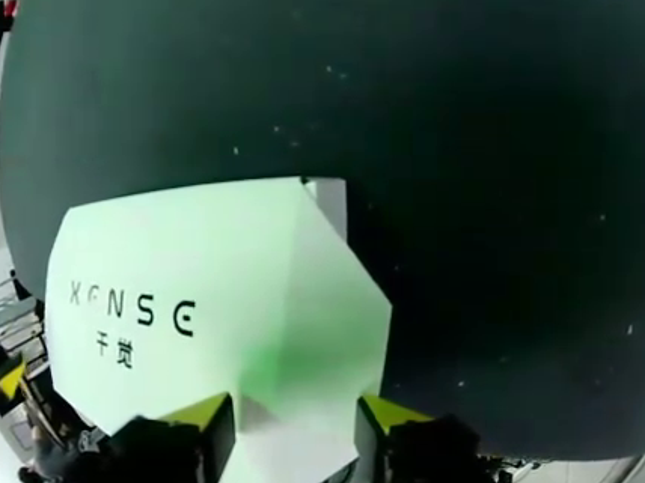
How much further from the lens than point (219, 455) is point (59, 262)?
About 9.1 cm.
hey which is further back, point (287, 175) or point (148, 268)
Point (287, 175).
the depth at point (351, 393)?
About 10.3 cm.
